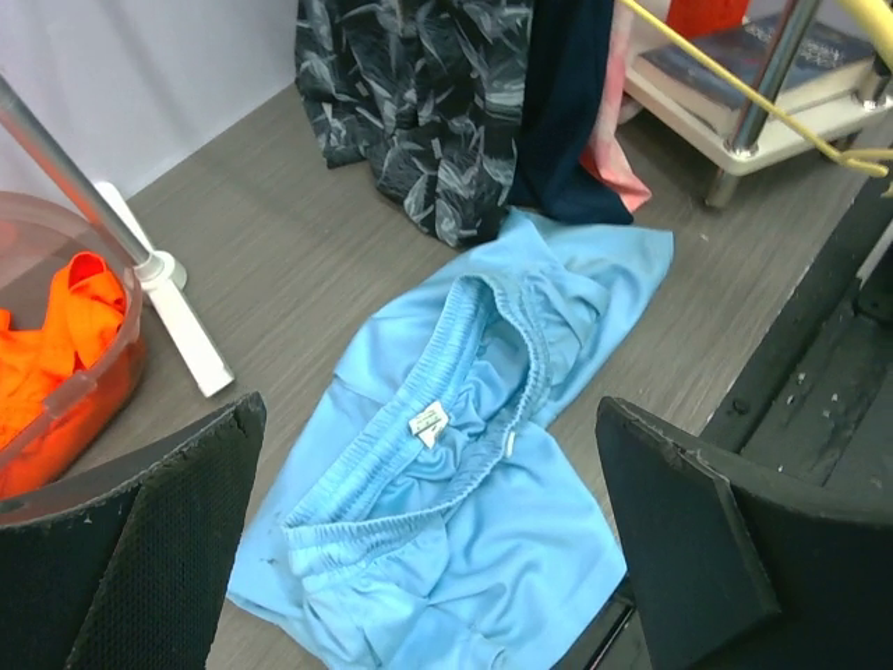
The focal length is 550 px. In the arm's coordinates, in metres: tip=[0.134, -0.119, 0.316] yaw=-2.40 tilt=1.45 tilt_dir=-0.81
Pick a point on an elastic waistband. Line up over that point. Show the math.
Elastic waistband: pixel (327, 519)
Going straight down, the gripper lands at: (496, 582)
Error right in the image ≈ -0.116 m
Error up in the image ≈ 0.039 m
Image right, in the arm's axes = (cos(yaw), sin(yaw)) = (cos(-2.40), sin(-2.40)) = (-0.737, -0.675)
Image up, in the arm's axes = (-sin(yaw), cos(yaw)) = (0.675, -0.737)
Move = error right · image right + error up · image up = -0.116 · (-0.737, -0.675) + 0.039 · (0.675, -0.737) = (0.112, 0.050) m
Goal = tip + move = (0.134, -0.119) + (0.112, 0.050) = (0.246, -0.069) m
Length of the move = √(0.112² + 0.050²) = 0.123 m
Lined up before moving (within 0.02 m)? 0.123 ≥ 0.02, so no
